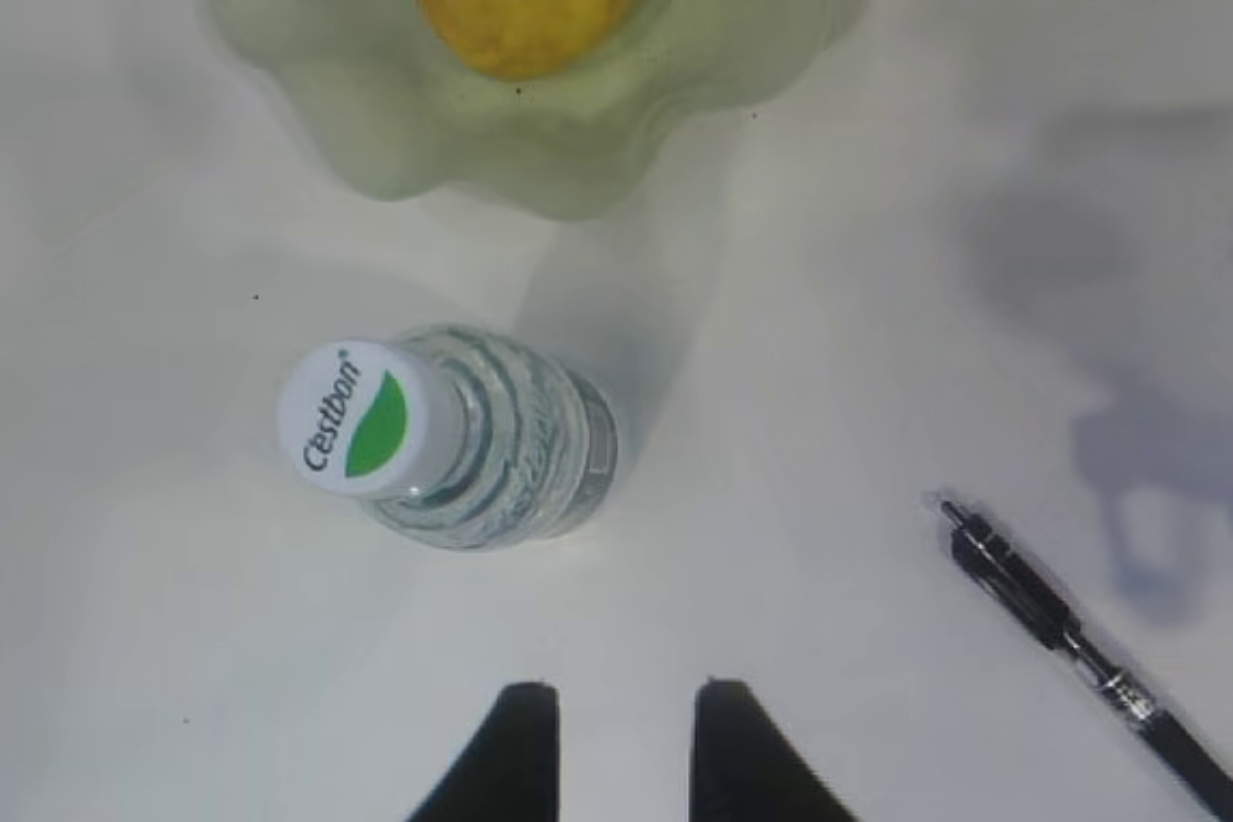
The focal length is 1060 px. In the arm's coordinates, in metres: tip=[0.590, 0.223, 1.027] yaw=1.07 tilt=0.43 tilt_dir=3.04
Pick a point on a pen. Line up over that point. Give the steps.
Pen: pixel (982, 549)
Going straight down, the gripper lands at: (738, 595)
Error right in the picture ≈ 0.079 m
Error up in the picture ≈ 0.017 m
Picture right, in the arm's axes = (cos(yaw), sin(yaw)) = (cos(1.07), sin(1.07)) = (0.480, 0.877)
Picture up, in the arm's axes = (-sin(yaw), cos(yaw)) = (-0.877, 0.480)
Move = error right × picture right + error up × picture up = 0.079 × (0.480, 0.877) + 0.017 × (-0.877, 0.480) = (0.023, 0.077) m
Goal = tip + move = (0.590, 0.223) + (0.023, 0.077) = (0.613, 0.300) m
Length of the move = √(0.023² + 0.077²) = 0.080 m
Already lined up (within 0.02 m)? 0.080 ≥ 0.02, so no
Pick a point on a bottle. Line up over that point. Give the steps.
Bottle: pixel (461, 435)
Going straight down, the gripper lands at: (738, 595)
Error right in the picture ≈ -0.049 m
Error up in the picture ≈ 0.043 m
Picture right, in the arm's axes = (cos(yaw), sin(yaw)) = (cos(1.07), sin(1.07)) = (0.480, 0.877)
Picture up, in the arm's axes = (-sin(yaw), cos(yaw)) = (-0.877, 0.480)
Move = error right × picture right + error up × picture up = -0.049 × (0.480, 0.877) + 0.043 × (-0.877, 0.480) = (-0.061, -0.022) m
Goal = tip + move = (0.590, 0.223) + (-0.061, -0.022) = (0.529, 0.201) m
Length of the move = √((-0.061)² + (-0.022)²) = 0.065 m
Already lined up (within 0.02 m)? 0.065 ≥ 0.02, so no
